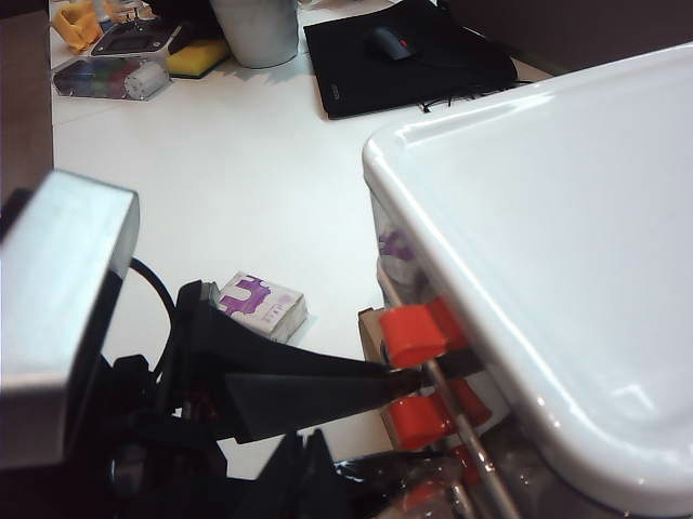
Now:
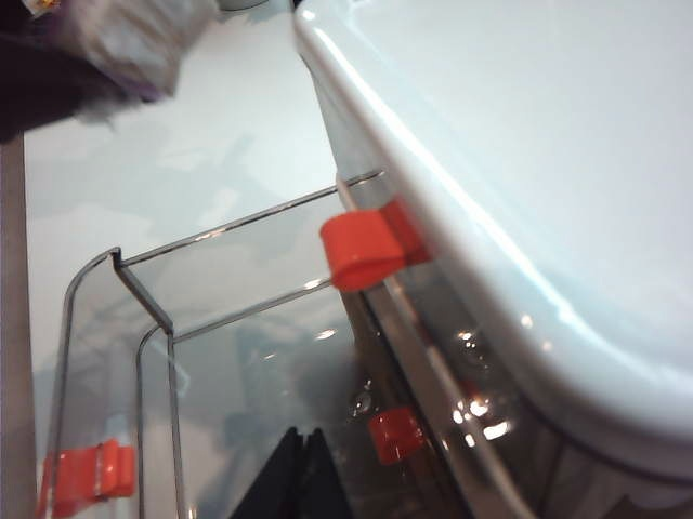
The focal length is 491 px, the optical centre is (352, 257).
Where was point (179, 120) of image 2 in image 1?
[202, 168]
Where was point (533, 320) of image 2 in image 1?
[550, 413]
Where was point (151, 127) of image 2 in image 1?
[175, 172]
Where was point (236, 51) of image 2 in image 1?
[257, 106]
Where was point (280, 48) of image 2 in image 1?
[299, 106]
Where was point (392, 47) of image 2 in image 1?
[441, 185]
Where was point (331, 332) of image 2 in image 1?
hidden
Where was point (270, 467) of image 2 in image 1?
on the gripper
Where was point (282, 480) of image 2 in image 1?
on the gripper
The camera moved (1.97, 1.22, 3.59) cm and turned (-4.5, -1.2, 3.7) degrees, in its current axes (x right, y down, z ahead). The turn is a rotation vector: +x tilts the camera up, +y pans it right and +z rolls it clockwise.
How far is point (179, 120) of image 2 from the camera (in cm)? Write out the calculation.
In image 1: (202, 168)
Lens distortion: small
Corrected for the turn = (202, 168) rotated by (4.5, 1.2, -3.7) degrees = (204, 138)
Parallax in x = 204 - 179 = 25 px
Pixels from centre = 204 - 352 = -148 px
Depth = (focal length · move right - pixels from centre · move ahead) / parallax = (491 · 1.97 - (-148) · 3.59) / 25 = (967.27 - (-531.32)) / 25 = 1498.59 / 25 = 59.9 cm
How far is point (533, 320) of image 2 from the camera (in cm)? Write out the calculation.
In image 1: (550, 413)
Lens distortion: small
Corrected for the turn = (550, 413) rotated by (4.5, 1.2, -3.7) degrees = (566, 360)
Parallax in y = 360 - 320 = 40 px
Pixels from centre = 360 - 257 = 103 px
Depth = (focal length · move down - pixels from centre · move ahead) / parallax = (491 · 1.22 - 103 · 3.59) / 40 = (599.02 - 369.77) / 40 = 229.25 / 40 = 5.7 cm
